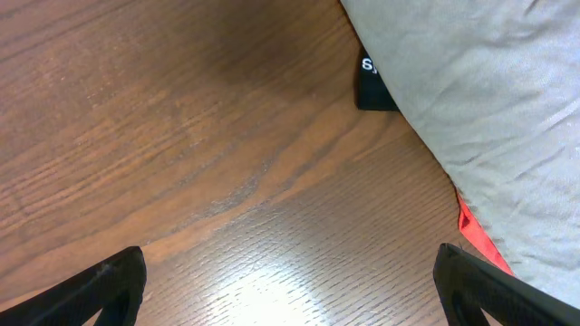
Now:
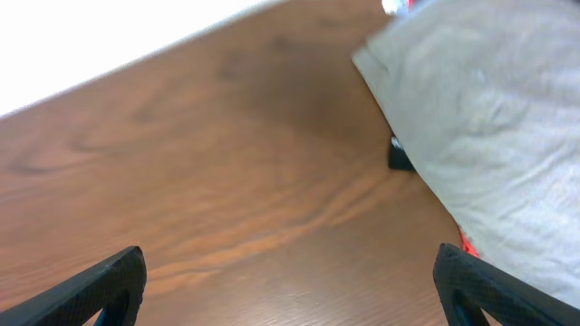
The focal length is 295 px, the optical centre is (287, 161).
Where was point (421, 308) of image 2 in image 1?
[403, 302]
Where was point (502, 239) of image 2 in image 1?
[517, 205]
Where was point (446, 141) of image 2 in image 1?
[449, 59]
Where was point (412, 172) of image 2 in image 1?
[393, 112]
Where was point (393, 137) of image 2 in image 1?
[366, 57]
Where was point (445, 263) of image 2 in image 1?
on the gripper
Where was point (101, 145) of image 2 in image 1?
out of view
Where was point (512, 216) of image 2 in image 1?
[536, 172]
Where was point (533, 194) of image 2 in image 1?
[572, 137]
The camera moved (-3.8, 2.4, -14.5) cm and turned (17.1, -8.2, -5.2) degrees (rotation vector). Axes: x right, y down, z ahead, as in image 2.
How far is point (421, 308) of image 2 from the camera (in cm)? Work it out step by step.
Same point in image 1: (403, 302)
Lens distortion: small
Without the rotation = (403, 302) rotated by (-17.1, 8.2, 5.2) degrees = (469, 469)
Shift in y = 469 - 308 = 161 px
Pixels from centre = 469 - 161 = 308 px
Depth = (focal length × move down - pixels from centre × move ahead) / shift = (295 × 2.4 - 308 × (-14.5)) / 161 = (708 - (-4466)) / 161 = 5174 / 161 = 32.1 cm
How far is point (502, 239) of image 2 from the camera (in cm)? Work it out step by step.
Same point in image 1: (517, 205)
Lens distortion: small
Without the rotation = (517, 205) rotated by (-17.1, 8.2, 5.2) degrees = (618, 347)
Shift in x = 618 - 502 = 116 px
Pixels from centre = 618 - 287 = 331 px
Depth = (focal length × move right - pixels from centre × move ahead) / shift = (295 × (-3.8) - 331 × (-14.5)) / 116 = (-1121 - (-4799.5)) / 116 = 3678.5 / 116 = 31.7 cm
